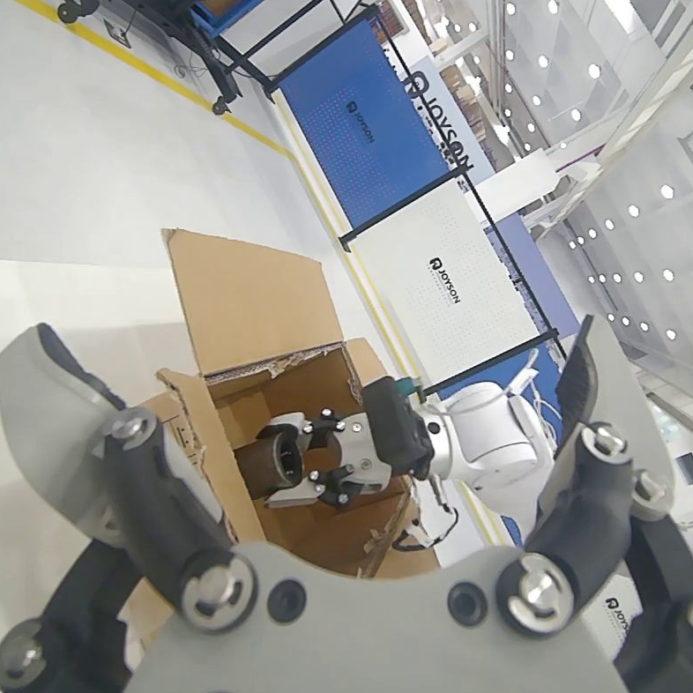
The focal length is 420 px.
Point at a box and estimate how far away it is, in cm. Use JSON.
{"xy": [261, 321], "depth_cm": 41.9}
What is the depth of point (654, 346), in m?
7.385
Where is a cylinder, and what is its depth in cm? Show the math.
Position in the image: (269, 463)
Edges: (262, 437), (280, 488)
Apparent span = sqrt((280 - 262)^2 + (488 - 437)^2) = 54 px
Physical span ≈ 4.9 cm
Distance = focal length * physical span / apparent span = 420 * 4.9 / 54 = 38.1 cm
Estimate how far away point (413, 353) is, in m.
3.443
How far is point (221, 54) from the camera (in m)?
2.908
